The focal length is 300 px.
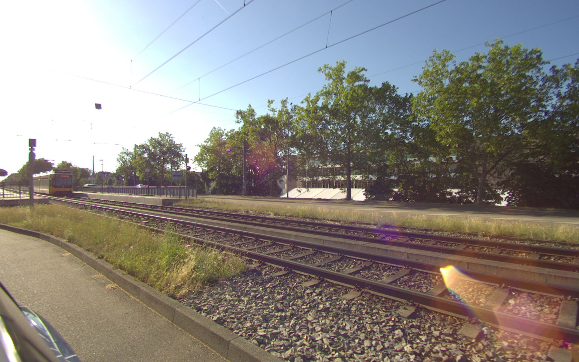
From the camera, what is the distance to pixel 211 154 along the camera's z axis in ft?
167

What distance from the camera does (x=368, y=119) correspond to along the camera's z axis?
94.5ft

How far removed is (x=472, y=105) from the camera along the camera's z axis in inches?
811

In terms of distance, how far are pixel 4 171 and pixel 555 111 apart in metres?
53.7

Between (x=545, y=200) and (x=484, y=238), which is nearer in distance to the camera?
(x=484, y=238)

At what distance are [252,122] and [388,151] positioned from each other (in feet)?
56.0

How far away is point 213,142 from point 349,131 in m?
23.7

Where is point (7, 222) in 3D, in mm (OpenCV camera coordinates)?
(-9993, 1486, 10858)

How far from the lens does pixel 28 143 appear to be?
14574 millimetres

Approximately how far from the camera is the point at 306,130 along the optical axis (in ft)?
97.4

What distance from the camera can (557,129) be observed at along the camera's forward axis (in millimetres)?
18915

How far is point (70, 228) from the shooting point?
834cm

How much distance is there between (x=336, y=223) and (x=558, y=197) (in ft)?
66.7

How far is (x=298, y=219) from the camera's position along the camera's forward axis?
12283mm

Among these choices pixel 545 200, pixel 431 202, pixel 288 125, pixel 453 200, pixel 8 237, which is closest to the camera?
pixel 8 237

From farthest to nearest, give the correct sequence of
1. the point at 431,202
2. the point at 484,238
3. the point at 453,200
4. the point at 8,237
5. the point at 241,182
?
the point at 241,182
the point at 453,200
the point at 431,202
the point at 8,237
the point at 484,238

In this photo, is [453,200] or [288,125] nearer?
[453,200]

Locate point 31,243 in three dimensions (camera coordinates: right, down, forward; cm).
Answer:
(-647, 159, 768)

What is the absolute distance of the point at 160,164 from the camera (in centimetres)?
6006

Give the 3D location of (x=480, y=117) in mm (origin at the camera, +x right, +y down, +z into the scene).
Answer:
(14032, -4377, 21632)

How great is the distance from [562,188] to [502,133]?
565 cm

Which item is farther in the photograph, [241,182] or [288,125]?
[241,182]

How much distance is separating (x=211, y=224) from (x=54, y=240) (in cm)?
439
